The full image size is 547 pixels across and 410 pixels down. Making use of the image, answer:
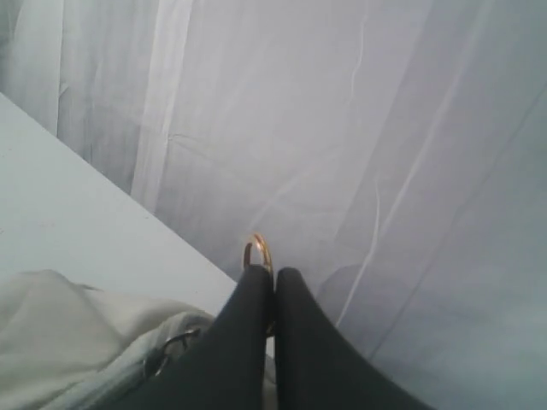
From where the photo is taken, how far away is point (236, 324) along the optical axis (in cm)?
8.5

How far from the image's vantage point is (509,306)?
0.368 m

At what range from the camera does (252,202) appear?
1.702 feet

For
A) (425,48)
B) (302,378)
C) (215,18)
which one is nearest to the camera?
(302,378)

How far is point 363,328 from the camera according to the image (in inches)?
18.31

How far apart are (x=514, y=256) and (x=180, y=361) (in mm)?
361

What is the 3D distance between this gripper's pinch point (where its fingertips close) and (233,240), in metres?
0.438

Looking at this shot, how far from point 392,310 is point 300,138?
0.204 metres

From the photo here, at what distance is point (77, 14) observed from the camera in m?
0.631

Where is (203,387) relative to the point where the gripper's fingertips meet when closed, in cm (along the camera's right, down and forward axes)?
(-1.0, -0.2, -5.7)

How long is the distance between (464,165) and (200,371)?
1.147ft

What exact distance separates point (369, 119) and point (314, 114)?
0.061 metres

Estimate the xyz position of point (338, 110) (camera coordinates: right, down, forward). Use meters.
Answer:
(0.065, -0.076, 0.423)

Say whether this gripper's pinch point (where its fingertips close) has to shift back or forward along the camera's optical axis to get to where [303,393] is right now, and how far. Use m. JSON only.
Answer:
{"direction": "back", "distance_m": 0.058}

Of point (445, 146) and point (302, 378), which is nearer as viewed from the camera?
point (302, 378)

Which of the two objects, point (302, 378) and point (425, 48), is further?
point (425, 48)

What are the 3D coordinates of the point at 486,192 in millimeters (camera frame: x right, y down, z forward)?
(181, 6, 360)

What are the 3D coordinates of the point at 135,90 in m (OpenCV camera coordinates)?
(-0.194, -0.136, 0.599)

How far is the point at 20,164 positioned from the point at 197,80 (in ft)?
0.841

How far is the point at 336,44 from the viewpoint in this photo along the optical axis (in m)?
0.409

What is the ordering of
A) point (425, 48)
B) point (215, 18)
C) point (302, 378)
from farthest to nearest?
point (215, 18) → point (425, 48) → point (302, 378)

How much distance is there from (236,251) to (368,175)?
0.219m

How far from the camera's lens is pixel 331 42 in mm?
412

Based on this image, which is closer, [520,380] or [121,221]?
[520,380]

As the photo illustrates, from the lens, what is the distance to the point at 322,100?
0.430 meters

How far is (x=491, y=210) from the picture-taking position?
14.23 inches

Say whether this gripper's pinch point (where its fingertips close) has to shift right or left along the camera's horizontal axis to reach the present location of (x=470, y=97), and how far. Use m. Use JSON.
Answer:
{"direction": "right", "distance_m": 0.164}
